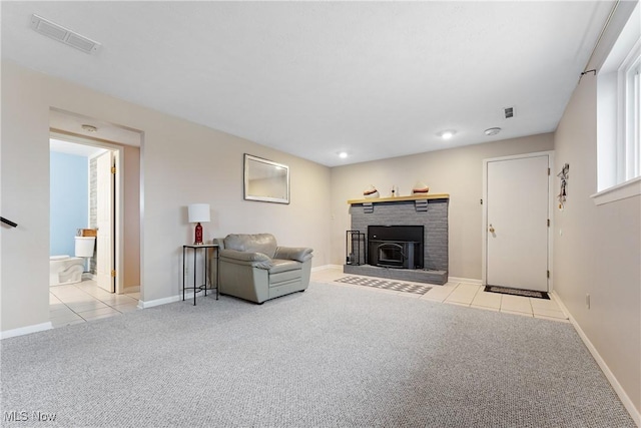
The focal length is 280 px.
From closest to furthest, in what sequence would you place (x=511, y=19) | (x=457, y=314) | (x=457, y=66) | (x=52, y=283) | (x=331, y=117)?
(x=511, y=19)
(x=457, y=66)
(x=457, y=314)
(x=331, y=117)
(x=52, y=283)

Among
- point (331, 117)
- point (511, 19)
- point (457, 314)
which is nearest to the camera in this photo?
point (511, 19)

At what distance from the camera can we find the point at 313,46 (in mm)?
2156

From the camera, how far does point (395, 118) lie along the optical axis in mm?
3650

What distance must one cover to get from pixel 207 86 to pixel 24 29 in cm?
129

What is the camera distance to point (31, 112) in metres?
2.54

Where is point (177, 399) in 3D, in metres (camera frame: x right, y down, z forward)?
(-0.80, 1.04, 1.56)

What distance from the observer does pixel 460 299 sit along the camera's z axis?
3.73 meters

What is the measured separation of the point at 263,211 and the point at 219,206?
2.91 ft

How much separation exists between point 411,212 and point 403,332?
3181mm

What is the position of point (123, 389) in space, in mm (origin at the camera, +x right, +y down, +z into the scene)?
(-1174, 1045, 1646)

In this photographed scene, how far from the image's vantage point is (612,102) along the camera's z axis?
2064 mm

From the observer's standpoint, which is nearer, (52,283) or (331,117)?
(331,117)

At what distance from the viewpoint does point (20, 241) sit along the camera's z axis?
2.48 m

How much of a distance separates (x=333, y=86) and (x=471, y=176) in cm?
327

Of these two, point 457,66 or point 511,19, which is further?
point 457,66

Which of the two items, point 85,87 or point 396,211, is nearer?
point 85,87

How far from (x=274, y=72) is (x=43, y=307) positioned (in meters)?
3.09

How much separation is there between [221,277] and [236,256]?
52cm

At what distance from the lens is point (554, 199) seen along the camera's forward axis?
3979 mm

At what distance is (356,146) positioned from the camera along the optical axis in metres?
4.95

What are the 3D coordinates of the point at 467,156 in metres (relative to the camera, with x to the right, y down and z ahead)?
(2.58, -1.00, 4.86)

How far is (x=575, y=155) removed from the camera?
9.11 feet
